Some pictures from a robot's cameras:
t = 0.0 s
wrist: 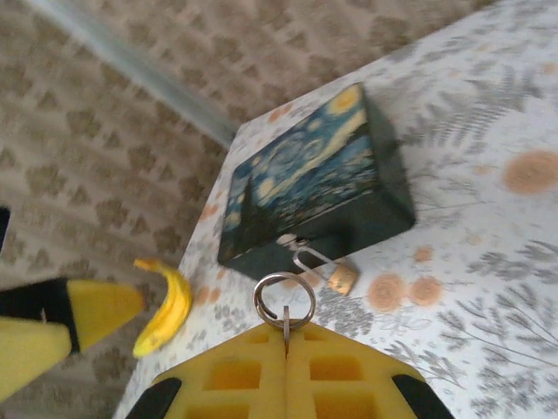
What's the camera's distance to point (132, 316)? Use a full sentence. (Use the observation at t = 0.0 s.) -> Point (132, 316) appears at a camera distance of 27.0 cm.
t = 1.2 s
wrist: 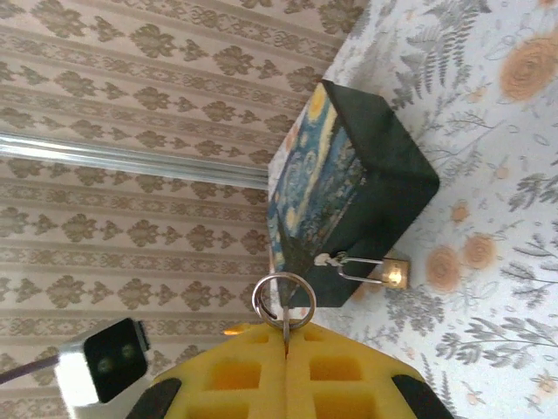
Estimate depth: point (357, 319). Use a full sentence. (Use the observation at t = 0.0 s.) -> Point (357, 319) has a depth from the camera of 35.8 cm.
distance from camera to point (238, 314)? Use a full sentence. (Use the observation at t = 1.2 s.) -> Relative to the camera, point (238, 314) sits at a depth of 80.6 cm.
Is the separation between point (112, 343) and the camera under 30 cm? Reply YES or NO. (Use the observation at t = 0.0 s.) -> NO
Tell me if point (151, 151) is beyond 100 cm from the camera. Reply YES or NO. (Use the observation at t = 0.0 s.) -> NO
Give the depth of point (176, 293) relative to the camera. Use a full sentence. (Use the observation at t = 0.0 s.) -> The camera sees point (176, 293) at a depth of 59.5 cm.
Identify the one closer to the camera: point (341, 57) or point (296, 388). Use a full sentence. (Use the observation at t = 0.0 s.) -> Between point (341, 57) and point (296, 388), the one closer to the camera is point (296, 388).
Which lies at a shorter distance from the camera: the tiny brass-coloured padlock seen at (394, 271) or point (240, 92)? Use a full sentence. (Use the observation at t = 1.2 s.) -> Of the two, the tiny brass-coloured padlock seen at (394, 271) and point (240, 92), the one nearest the camera is the tiny brass-coloured padlock seen at (394, 271).
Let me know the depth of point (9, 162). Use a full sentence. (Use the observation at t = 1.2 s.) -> Point (9, 162) sits 76.6 cm from the camera.
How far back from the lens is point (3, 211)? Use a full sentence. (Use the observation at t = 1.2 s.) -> By my estimate, point (3, 211) is 72.4 cm from the camera.
